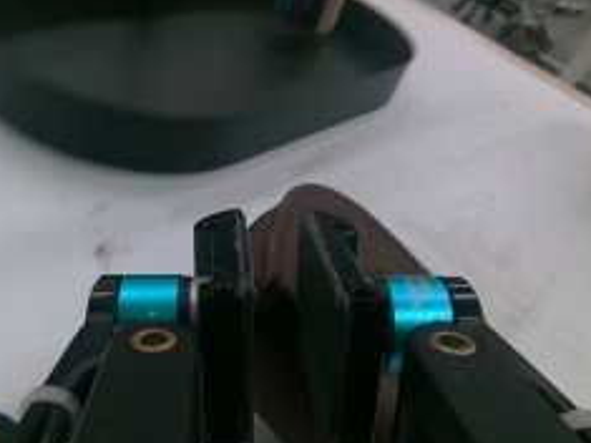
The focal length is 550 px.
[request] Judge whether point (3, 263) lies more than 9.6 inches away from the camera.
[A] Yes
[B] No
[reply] [B]
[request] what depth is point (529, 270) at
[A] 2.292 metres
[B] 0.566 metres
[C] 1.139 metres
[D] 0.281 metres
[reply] [D]
